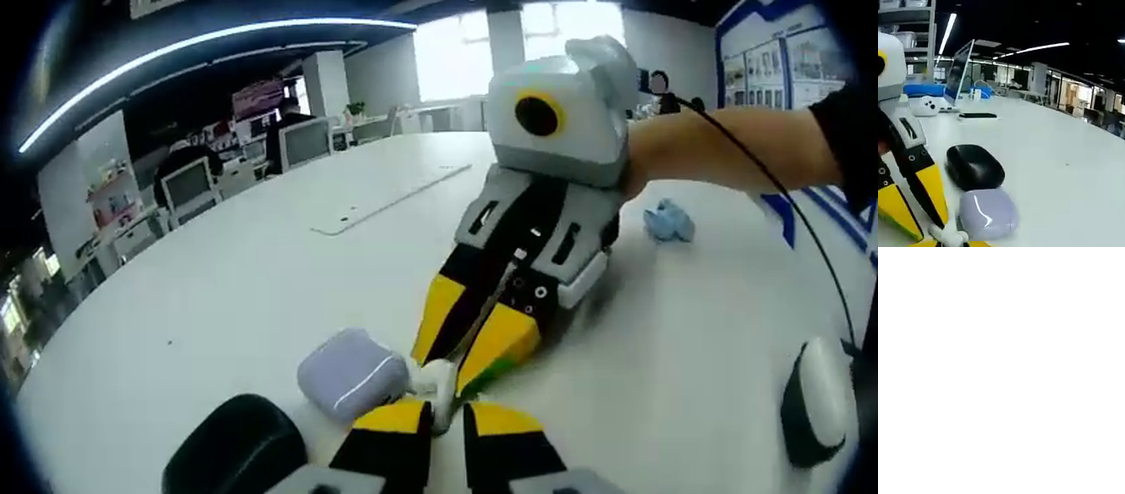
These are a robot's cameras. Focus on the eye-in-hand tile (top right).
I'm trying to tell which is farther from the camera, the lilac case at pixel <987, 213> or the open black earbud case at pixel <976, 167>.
the open black earbud case
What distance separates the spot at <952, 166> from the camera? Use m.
0.199 meters
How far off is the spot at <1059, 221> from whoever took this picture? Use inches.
6.0 inches
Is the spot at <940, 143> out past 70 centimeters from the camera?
no
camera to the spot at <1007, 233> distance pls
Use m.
0.123 meters
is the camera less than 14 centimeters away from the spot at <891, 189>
yes
